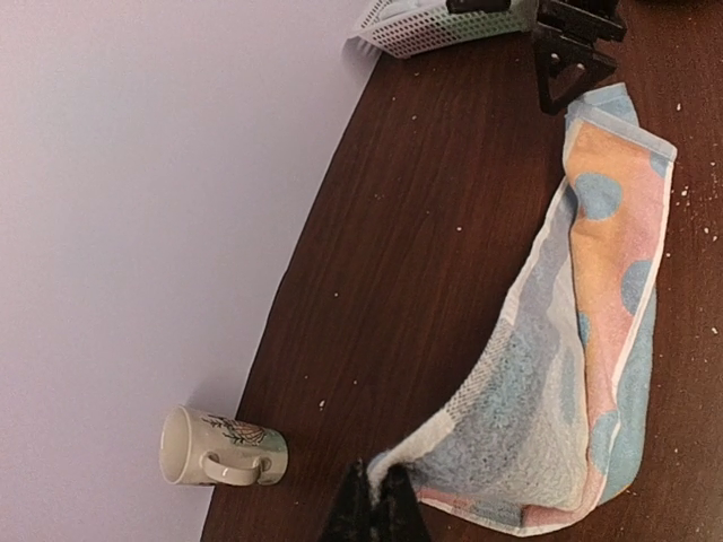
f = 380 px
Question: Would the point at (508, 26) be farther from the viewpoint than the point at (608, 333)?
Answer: yes

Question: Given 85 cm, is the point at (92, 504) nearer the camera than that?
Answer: yes

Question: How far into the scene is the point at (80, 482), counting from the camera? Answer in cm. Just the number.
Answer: 36.3

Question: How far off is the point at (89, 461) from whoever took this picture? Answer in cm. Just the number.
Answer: 37.5

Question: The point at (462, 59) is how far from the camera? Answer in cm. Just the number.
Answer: 50.3

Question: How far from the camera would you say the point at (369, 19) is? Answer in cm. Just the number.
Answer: 58.1

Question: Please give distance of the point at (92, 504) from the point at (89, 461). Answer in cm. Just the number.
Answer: 7.3

